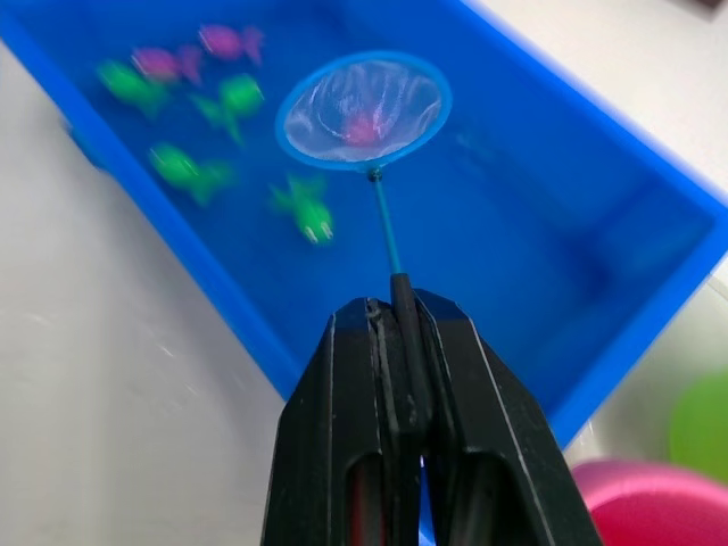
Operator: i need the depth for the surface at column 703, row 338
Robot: 223mm
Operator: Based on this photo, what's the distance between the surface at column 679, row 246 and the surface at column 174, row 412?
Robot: 242mm
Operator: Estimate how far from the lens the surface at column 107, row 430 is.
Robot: 203mm
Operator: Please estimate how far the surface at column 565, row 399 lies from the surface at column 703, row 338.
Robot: 131mm
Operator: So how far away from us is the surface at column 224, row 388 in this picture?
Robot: 213mm
